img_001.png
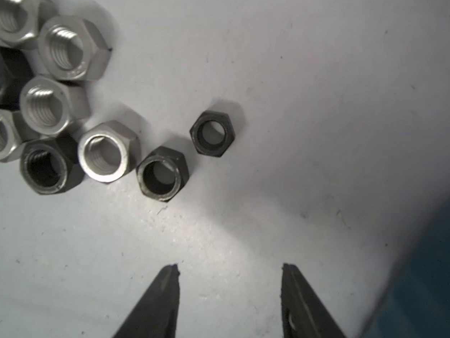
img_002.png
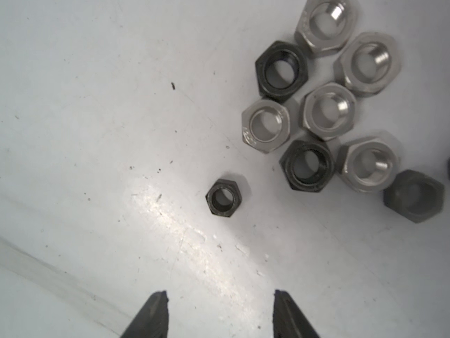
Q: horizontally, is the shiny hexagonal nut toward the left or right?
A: right
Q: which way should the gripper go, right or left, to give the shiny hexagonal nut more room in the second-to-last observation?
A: right
